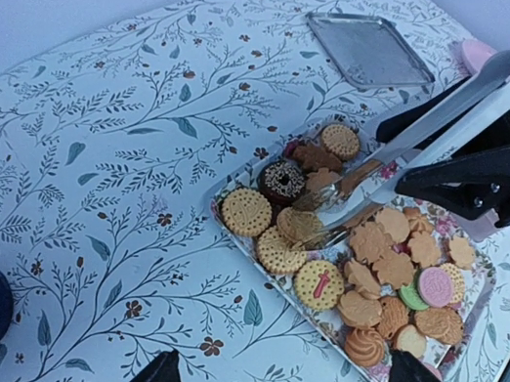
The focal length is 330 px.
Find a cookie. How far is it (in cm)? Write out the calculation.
Pixel: (246, 210)
Opposite edges: (228, 194), (264, 230)
Size in the image = sqrt((264 - 228)^2 + (230 - 194)^2) = 51 px
True size: about 4.9 cm
Depth = focal length * true size / size in the image = 330 * 4.9 / 51 = 31.7 cm
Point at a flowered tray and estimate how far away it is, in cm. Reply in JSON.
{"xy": [481, 278], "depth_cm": 35.5}
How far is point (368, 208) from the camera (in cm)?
21.8
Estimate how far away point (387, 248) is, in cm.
32.0
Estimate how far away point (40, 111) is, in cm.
32.3
